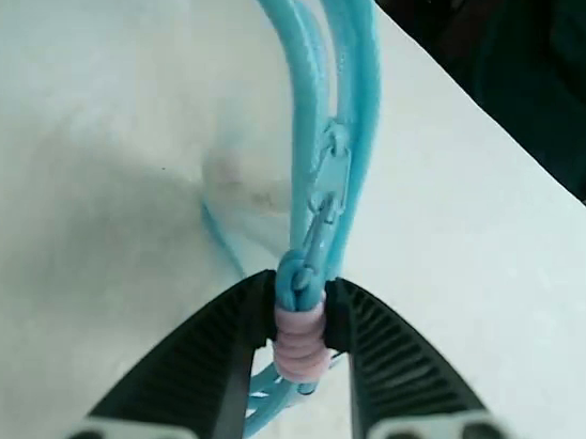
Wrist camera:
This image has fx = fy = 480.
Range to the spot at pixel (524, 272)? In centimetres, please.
Roughly 39.6 centimetres
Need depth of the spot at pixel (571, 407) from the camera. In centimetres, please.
Roughly 35.5 centimetres
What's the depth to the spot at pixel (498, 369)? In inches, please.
Roughly 13.7 inches
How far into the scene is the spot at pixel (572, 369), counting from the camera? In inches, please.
Roughly 14.6 inches
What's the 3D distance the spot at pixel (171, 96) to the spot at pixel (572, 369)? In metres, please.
Roughly 0.367 metres
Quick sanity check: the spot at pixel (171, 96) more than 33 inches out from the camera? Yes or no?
No
